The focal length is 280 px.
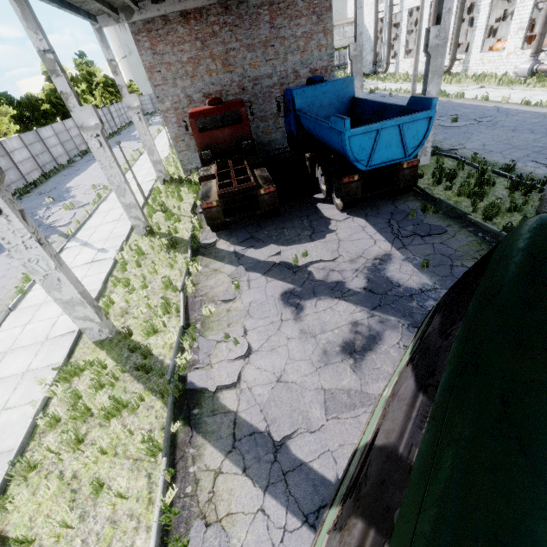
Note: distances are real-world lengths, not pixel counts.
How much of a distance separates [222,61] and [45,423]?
58.3 feet

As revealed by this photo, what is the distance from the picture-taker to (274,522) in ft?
12.5

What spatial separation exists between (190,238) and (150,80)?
10811 mm

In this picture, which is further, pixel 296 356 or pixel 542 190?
pixel 542 190

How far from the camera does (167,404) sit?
5.51 m

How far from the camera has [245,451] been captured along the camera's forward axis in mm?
4590

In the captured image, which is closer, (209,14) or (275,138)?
(209,14)

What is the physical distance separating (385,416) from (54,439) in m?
6.34

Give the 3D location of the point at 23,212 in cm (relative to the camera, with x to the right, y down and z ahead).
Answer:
(-492, -121, 545)

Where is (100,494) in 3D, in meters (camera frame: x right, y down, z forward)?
(-2.79, 3.58, 4.48)

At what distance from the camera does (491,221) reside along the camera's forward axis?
27.3 feet

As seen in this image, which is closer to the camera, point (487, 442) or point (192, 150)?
point (487, 442)

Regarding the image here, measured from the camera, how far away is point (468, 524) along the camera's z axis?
36.5 inches

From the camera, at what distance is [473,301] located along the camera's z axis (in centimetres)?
197

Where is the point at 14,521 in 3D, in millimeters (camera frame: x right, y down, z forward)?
(-4114, 3939, 4404)

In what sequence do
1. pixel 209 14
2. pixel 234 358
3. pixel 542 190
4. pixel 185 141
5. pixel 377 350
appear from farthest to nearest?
pixel 185 141
pixel 209 14
pixel 542 190
pixel 234 358
pixel 377 350

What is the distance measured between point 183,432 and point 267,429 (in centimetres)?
155

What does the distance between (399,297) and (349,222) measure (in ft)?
13.0

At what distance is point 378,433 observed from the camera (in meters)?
2.05

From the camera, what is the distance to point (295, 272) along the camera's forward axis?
8.09 meters

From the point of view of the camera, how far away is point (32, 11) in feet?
25.9

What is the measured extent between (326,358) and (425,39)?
12033 millimetres

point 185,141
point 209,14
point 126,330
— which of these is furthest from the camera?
point 185,141
